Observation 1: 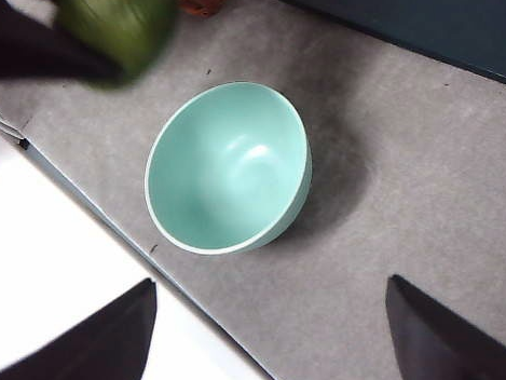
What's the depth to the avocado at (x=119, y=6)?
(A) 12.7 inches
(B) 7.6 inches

(B) 7.6 inches

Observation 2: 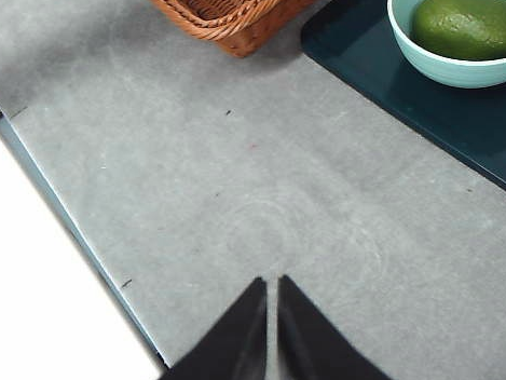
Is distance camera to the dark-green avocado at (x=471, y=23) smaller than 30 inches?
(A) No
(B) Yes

(B) Yes

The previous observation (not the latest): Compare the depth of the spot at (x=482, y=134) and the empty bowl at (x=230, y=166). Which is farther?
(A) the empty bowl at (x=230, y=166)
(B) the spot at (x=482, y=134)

(A) the empty bowl at (x=230, y=166)

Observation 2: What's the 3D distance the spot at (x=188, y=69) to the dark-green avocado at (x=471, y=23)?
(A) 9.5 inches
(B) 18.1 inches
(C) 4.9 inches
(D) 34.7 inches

(A) 9.5 inches

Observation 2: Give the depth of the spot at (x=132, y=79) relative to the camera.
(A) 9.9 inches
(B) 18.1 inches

(B) 18.1 inches

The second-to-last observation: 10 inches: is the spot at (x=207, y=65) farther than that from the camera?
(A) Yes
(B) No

(A) Yes

